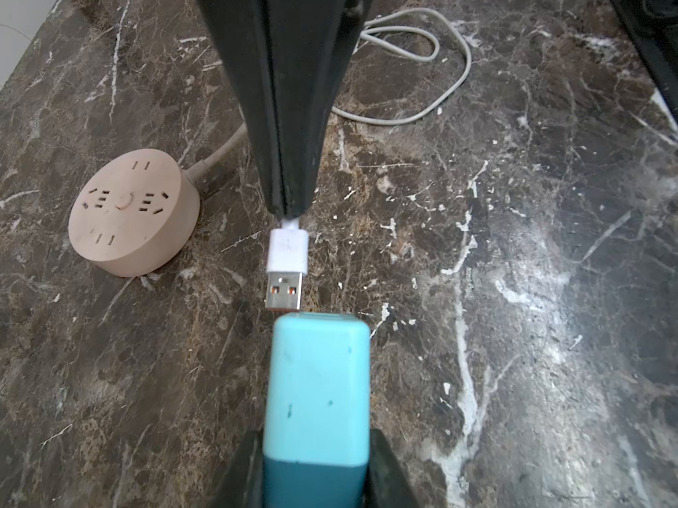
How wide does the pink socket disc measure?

It measures about 9.3 cm.

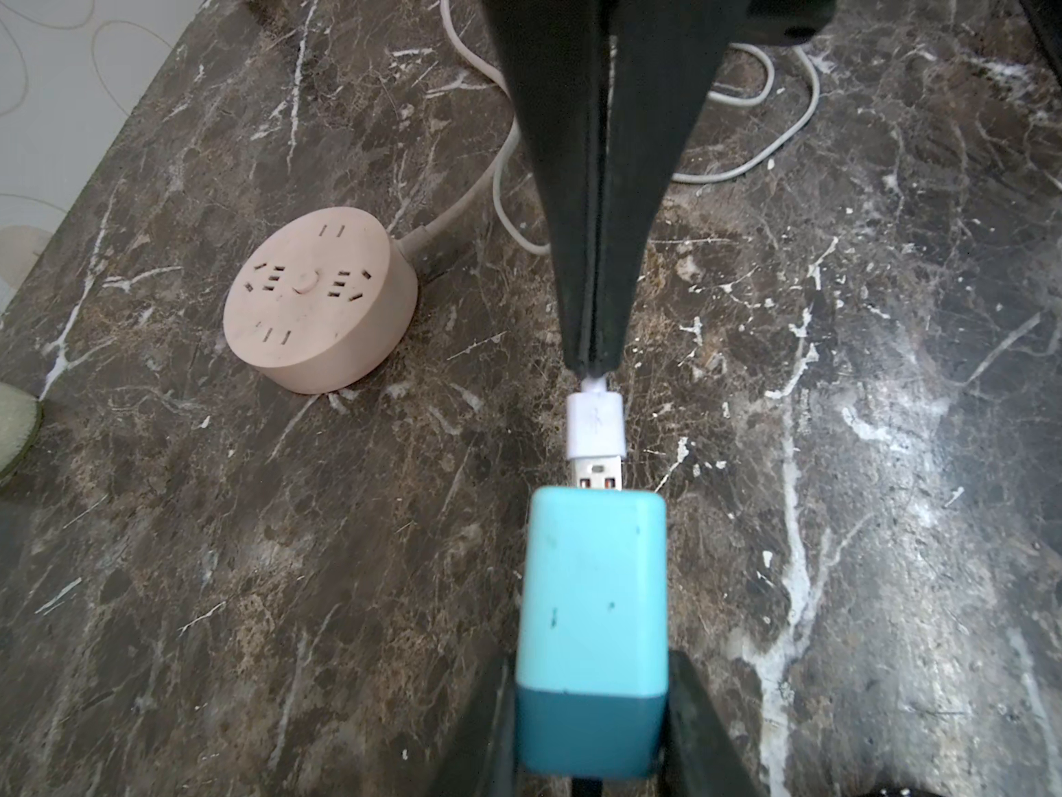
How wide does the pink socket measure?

It measures about 9.2 cm.

